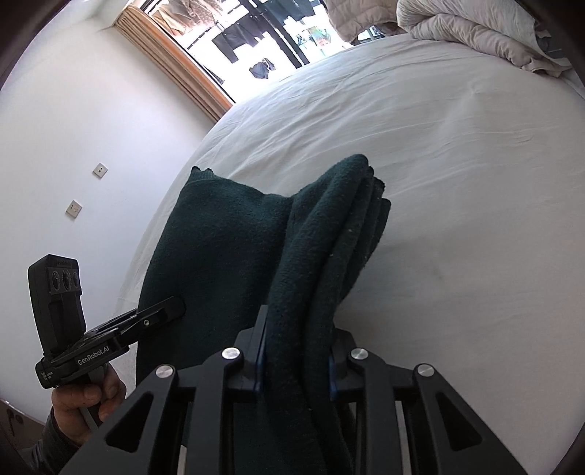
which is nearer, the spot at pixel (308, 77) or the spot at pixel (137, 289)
The spot at pixel (137, 289).
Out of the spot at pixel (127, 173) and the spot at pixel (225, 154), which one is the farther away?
The spot at pixel (127, 173).
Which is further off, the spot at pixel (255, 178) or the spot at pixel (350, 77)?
The spot at pixel (350, 77).
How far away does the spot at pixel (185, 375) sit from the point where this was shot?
Around 6.7 centimetres.
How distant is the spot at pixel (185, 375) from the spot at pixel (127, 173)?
Around 173.1 centimetres.
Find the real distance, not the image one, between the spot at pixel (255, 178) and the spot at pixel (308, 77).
Around 70.9 centimetres.
